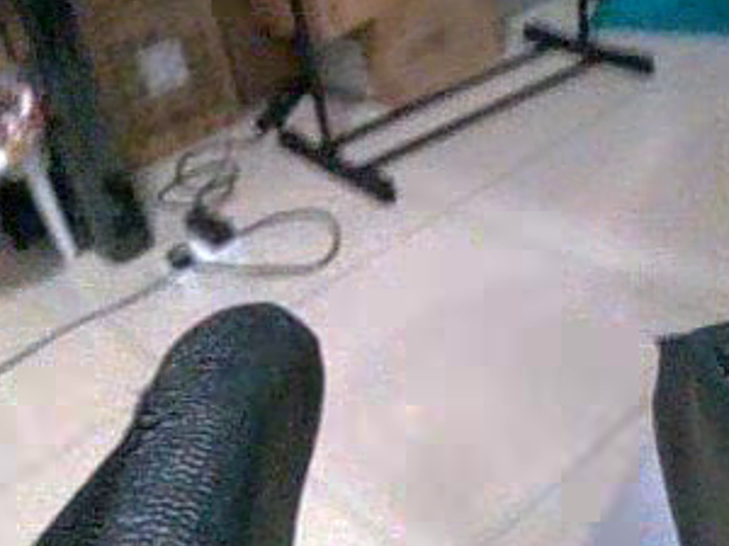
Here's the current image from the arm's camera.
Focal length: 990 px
Determine whether the spot at x=545, y=484 is positioned farther from the camera than the spot at x=219, y=234.
[1] Yes
[2] No
2
Could you estimate how far the spot at x=137, y=488 is from the camera?
[1] 9.8 cm
[2] 20.6 cm
[3] 6.7 cm
[4] 14.2 cm
3
What's the camera's distance to the spot at x=460, y=544?
[1] 54.5 cm
[2] 113.2 cm
2
How far do you reckon the spot at x=219, y=234 is from the spot at x=674, y=450?
[1] 437.0 cm
[2] 267.2 cm
[3] 714.8 cm
[4] 163.3 cm
4
Which is farther out, the spot at x=234, y=256 or the spot at x=224, y=323?
[1] the spot at x=224, y=323
[2] the spot at x=234, y=256
2
At what distance from the camera does the spot at x=674, y=450 appear?
[1] 9.6 cm
[2] 67.5 cm
[3] 35.3 cm
[4] 18.4 cm
1
how far between the spot at x=545, y=484 and the spot at x=137, y=488
[1] 295.1 cm
[2] 185.4 cm
[3] 116.5 cm
3
